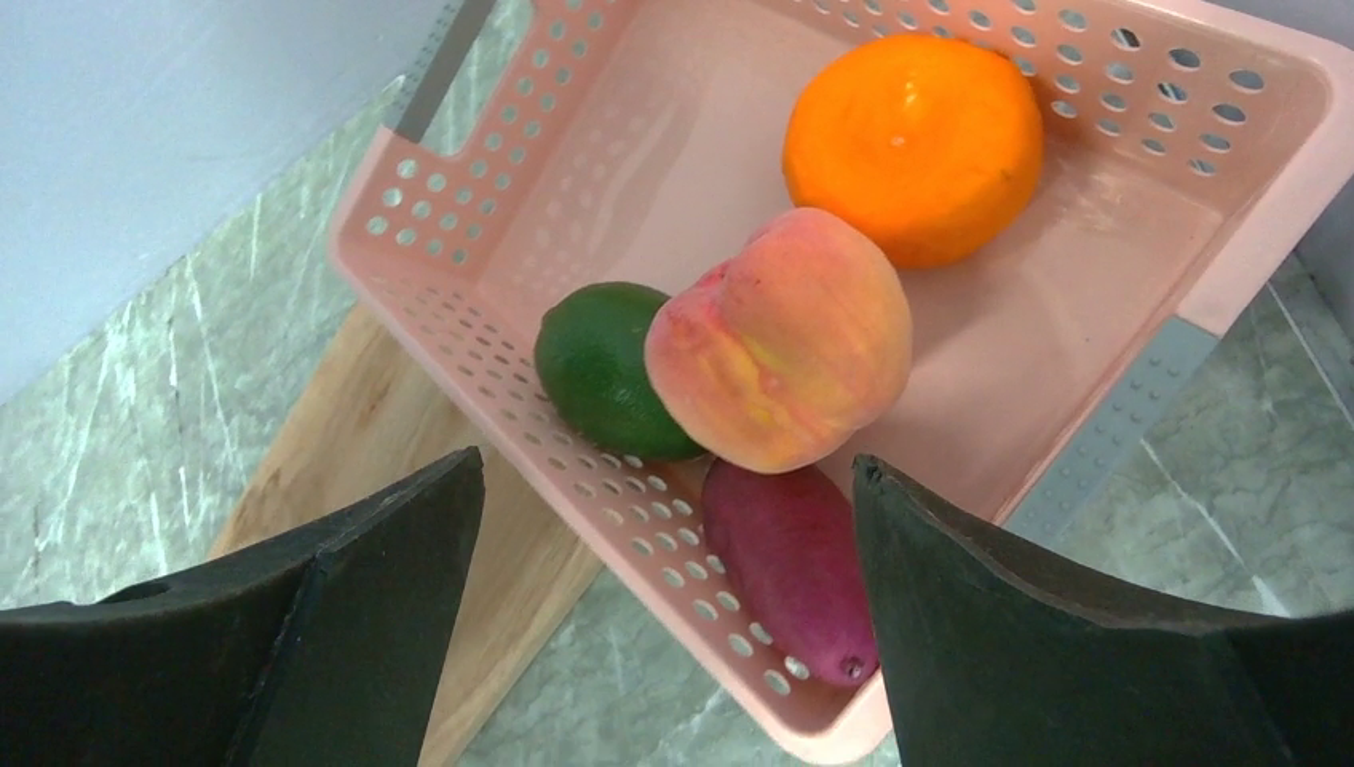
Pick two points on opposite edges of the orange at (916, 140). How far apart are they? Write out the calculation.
Real span ≈ 8.0 cm
Edge pixels: (815, 78), (1023, 206)
Span in pixels = √((1023 - 815)² + (206 - 78)²) = 244 px
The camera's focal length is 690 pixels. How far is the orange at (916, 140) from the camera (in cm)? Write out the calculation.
Depth = focal length · real span / span in pixels = 690 · 8.0 / 244 = 22.6 cm
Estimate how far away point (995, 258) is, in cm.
25.0
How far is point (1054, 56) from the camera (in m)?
0.204
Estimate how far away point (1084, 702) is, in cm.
6.0
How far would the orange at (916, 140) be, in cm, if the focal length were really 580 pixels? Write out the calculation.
Depth = focal length · real span / span in pixels = 580 · 8.0 / 244 = 19.0 cm
